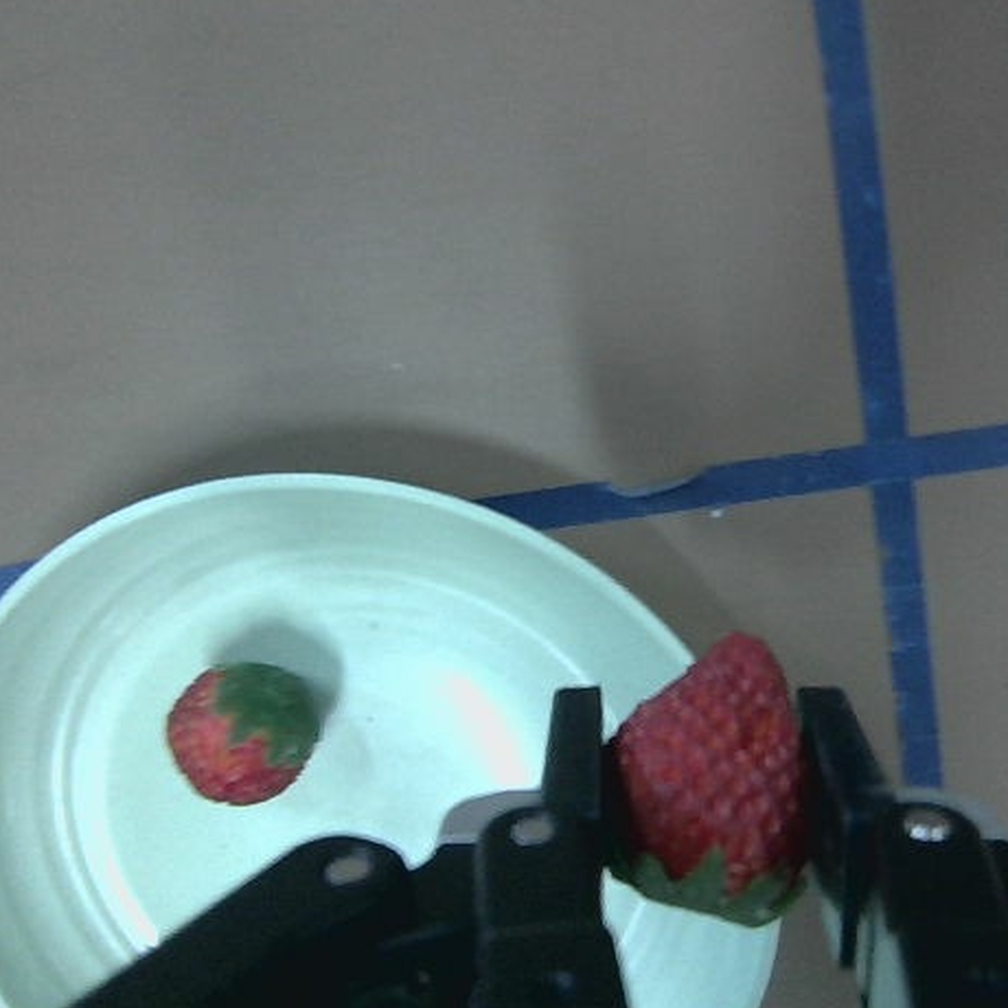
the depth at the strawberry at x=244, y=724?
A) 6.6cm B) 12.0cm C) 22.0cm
C
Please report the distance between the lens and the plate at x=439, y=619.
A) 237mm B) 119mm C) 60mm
A
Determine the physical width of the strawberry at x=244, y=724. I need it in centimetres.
3.0cm
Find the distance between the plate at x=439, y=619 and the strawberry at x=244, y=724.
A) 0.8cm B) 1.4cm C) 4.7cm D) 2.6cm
C
